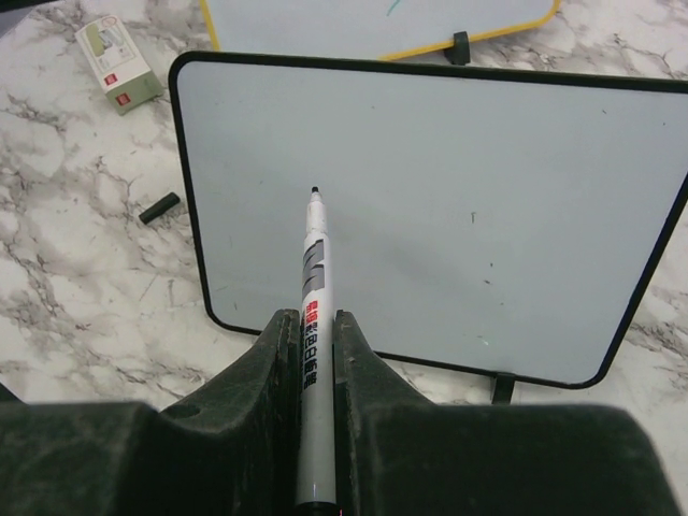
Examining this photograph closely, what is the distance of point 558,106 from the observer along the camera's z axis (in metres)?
0.24

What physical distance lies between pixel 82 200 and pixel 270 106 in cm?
29.5

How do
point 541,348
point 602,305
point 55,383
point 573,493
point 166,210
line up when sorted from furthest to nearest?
point 166,210, point 55,383, point 541,348, point 602,305, point 573,493

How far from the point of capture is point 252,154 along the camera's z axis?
0.29 meters

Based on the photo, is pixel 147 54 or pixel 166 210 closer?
pixel 166 210

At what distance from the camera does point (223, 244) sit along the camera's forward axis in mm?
334

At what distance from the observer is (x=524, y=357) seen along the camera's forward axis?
32.9 centimetres

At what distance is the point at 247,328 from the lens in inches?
14.69

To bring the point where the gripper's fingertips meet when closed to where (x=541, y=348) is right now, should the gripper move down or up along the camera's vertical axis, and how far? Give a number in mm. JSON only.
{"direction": "down", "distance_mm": 43}

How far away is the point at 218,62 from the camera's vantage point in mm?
266

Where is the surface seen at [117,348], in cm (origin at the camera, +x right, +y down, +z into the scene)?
(-19.7, 7.9, 39.9)

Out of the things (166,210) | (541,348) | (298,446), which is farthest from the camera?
(166,210)

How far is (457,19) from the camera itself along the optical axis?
46.6 centimetres

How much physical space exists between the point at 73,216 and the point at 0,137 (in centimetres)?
15.4

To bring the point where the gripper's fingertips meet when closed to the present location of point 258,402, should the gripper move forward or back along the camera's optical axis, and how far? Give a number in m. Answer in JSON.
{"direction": "back", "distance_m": 0.073}

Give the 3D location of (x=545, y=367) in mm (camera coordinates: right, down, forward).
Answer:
(142, 77, 330)

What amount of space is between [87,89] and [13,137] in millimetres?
95

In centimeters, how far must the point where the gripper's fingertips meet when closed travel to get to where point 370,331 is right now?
20.4

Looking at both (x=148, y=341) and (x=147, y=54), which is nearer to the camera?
(x=148, y=341)

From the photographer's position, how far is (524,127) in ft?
0.82

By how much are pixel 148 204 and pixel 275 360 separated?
40.6 cm

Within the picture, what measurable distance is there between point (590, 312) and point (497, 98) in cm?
15.2

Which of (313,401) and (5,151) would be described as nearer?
(313,401)

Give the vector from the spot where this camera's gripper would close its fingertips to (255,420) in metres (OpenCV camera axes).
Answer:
(-0.005, 0.003, -0.083)

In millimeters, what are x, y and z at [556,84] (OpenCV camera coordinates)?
(107, -87, 235)

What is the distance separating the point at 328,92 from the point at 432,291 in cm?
14.5

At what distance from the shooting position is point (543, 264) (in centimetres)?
28.9
